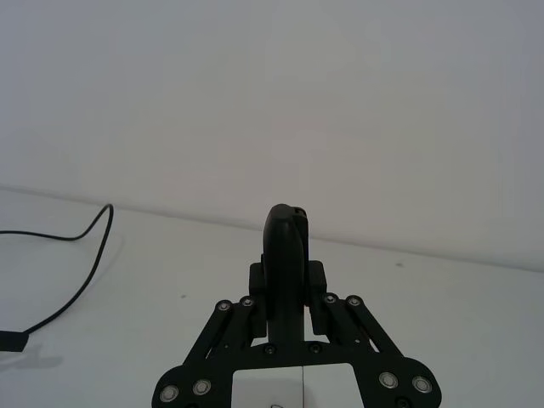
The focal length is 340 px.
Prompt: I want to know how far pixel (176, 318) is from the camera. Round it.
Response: 32 cm

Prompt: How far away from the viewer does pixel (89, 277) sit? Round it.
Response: 35 cm

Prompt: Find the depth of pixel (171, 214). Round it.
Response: 55 cm

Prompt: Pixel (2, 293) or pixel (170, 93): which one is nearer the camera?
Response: pixel (2, 293)

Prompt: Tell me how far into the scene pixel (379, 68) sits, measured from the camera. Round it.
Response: 39 cm

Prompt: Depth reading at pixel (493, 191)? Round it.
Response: 41 cm

